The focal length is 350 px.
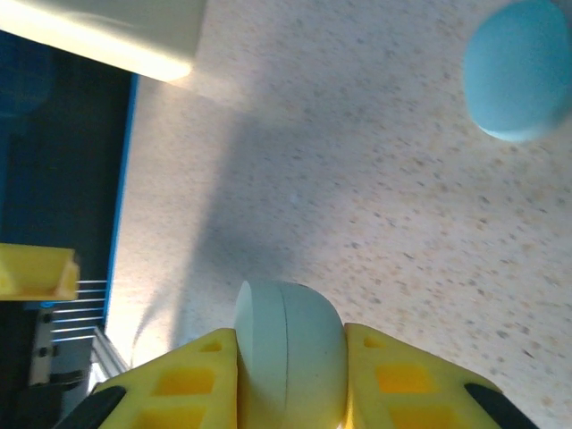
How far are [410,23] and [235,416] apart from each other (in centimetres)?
23.8

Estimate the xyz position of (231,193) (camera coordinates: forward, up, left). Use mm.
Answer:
(356, 25, 57)

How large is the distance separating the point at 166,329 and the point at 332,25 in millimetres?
385

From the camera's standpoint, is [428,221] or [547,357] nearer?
[547,357]

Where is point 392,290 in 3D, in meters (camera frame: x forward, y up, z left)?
(0.210, -0.043, -0.063)

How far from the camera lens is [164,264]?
0.46m

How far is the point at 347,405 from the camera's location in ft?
0.19

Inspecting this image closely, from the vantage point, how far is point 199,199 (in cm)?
40.5

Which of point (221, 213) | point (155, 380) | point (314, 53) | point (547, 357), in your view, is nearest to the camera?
point (155, 380)

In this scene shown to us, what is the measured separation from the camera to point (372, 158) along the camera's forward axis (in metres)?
0.23

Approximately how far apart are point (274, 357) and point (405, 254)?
15.0cm

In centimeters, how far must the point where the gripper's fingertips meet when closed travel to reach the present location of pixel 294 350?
1.9

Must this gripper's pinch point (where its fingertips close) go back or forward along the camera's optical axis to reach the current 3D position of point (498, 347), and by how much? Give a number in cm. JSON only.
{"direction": "forward", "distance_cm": 7.2}

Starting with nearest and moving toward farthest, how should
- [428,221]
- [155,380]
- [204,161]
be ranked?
[155,380]
[428,221]
[204,161]

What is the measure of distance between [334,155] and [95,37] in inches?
12.68

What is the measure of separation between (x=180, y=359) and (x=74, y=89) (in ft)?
2.31

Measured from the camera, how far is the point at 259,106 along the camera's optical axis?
1.086 ft

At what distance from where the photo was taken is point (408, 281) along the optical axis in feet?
0.66

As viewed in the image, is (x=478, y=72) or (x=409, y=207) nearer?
(x=478, y=72)

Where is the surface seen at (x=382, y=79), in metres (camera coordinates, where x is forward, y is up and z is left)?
(0.229, 0.091, -0.063)

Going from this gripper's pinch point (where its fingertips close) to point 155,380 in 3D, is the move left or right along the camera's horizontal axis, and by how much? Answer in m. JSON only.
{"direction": "left", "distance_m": 0.026}

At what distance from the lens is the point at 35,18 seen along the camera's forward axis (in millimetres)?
353

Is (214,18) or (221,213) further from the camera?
(214,18)

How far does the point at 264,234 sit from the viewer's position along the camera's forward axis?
309 millimetres

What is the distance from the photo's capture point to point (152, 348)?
1.538ft

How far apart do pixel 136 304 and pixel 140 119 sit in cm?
30.8

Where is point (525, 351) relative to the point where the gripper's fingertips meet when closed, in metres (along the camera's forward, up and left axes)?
(0.064, -0.026, -0.106)
